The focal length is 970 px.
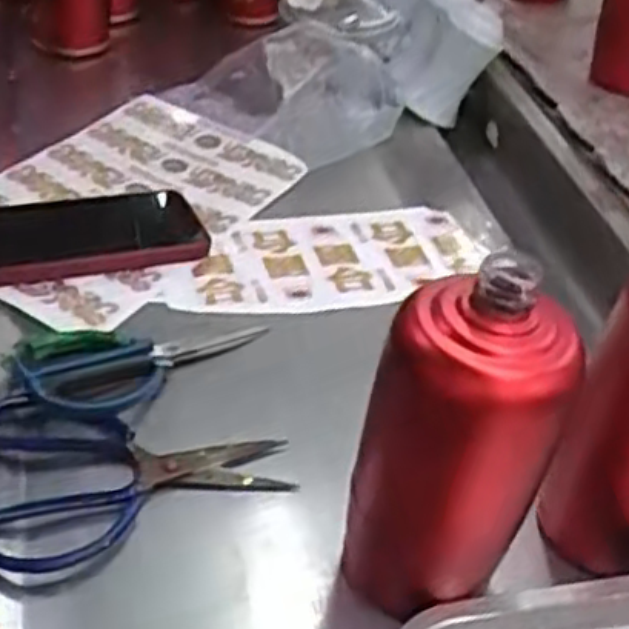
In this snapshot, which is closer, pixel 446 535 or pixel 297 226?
pixel 446 535

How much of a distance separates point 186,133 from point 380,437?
0.506 metres

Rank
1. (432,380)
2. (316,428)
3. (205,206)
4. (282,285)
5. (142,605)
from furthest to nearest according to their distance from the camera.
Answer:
(205,206)
(282,285)
(316,428)
(142,605)
(432,380)

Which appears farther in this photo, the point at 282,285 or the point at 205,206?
the point at 205,206

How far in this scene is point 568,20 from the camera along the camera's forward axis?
3.829 ft

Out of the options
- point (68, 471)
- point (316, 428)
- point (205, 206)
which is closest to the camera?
point (68, 471)

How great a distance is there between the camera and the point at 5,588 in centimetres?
46.0

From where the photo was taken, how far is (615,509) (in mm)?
506

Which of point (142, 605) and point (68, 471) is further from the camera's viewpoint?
point (68, 471)

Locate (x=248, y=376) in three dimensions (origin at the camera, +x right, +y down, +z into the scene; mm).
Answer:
(-43, 40, 625)

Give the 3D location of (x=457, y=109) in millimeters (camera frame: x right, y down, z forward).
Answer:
(138, -198, 972)

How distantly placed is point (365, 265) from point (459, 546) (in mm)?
321

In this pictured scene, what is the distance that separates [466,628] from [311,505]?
4.40 inches

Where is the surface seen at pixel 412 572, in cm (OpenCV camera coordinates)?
(4.7, 12.4, 45.9)

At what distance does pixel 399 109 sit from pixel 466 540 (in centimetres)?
57.5

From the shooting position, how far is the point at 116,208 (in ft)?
2.459

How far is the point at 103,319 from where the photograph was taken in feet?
2.083

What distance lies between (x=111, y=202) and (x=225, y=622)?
38.6 cm

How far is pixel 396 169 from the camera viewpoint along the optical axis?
93.6cm

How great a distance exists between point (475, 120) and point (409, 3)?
0.166 meters

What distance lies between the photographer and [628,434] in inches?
19.02

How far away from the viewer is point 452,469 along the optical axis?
1.386 feet

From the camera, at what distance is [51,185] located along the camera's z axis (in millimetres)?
757
